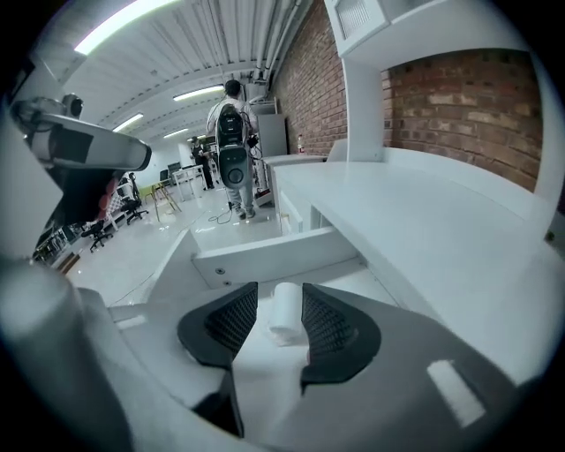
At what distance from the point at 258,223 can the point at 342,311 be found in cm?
171.1

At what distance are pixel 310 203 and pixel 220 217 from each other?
6.757ft

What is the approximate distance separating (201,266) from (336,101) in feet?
4.63

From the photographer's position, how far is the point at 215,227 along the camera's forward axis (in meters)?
1.76

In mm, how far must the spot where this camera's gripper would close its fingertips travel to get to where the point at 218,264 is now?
118

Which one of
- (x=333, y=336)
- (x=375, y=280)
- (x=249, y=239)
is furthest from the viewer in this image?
(x=249, y=239)

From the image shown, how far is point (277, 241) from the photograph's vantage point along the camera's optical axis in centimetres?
18.9

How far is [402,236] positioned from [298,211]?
0.23 meters

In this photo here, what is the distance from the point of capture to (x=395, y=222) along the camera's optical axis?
115mm

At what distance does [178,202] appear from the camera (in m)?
3.07

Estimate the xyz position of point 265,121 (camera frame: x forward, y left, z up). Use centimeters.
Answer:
(210.9, 27.7, 182.0)

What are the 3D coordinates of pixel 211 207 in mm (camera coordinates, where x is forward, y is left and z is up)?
(2472, 1371, 268)

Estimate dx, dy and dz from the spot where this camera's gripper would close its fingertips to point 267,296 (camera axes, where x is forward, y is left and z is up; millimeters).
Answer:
(91, 15, -69)

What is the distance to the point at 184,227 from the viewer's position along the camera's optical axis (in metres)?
1.85

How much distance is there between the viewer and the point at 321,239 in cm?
19.7

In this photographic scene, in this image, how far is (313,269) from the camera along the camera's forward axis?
0.23 m

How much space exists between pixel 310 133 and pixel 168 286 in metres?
1.88

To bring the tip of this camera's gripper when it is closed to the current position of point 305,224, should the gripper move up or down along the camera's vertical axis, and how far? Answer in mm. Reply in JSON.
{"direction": "up", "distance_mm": 44}

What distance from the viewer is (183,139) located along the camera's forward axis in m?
3.92

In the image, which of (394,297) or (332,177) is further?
(332,177)

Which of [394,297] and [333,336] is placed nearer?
[333,336]

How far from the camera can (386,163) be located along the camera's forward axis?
0.53 m

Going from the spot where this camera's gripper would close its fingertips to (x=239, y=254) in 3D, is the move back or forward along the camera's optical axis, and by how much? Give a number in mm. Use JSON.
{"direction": "forward", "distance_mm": 77}

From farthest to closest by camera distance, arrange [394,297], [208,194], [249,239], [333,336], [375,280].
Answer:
[208,194]
[249,239]
[375,280]
[394,297]
[333,336]

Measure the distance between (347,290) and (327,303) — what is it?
0.15 metres

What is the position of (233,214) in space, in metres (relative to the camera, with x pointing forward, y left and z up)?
(2.065, 0.751, 0.103)
